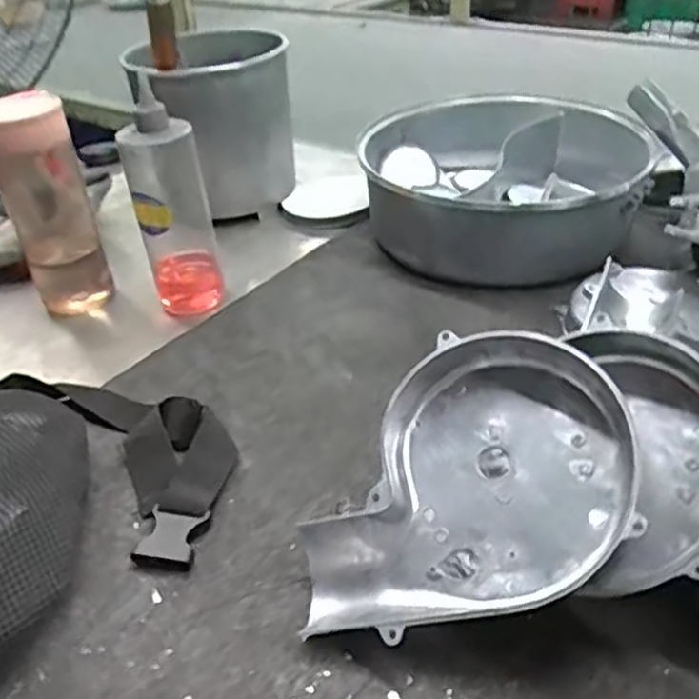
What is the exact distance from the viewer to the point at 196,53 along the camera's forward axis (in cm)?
87.0

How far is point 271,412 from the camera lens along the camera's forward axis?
0.561 meters

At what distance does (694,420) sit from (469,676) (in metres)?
0.190

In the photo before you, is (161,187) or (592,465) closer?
(592,465)

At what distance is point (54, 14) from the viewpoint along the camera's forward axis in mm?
1385

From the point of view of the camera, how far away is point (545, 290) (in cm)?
68.7

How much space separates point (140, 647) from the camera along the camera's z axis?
15.84 inches

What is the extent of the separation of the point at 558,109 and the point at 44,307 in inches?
23.79

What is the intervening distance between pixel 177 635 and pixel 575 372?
0.269 m

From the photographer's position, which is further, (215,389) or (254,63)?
(254,63)

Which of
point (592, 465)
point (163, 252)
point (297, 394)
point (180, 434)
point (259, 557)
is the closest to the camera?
point (592, 465)

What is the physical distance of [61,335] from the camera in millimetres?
675

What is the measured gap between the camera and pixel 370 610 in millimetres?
395

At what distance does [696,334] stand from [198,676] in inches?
15.86

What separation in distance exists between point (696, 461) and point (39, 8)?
1.458m

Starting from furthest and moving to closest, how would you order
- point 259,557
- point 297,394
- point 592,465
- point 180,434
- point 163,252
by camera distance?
point 163,252, point 297,394, point 180,434, point 259,557, point 592,465

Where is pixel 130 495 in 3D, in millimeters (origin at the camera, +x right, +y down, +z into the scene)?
(-149, 100, 495)

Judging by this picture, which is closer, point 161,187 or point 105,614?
point 105,614

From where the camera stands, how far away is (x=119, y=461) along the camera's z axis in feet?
1.735

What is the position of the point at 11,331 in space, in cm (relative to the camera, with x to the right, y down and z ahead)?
(-32.1, -1.7, 68.9)

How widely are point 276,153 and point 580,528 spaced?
58.0cm

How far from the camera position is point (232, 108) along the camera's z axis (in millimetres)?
736

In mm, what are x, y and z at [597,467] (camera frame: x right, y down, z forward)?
(137, 65, 399)
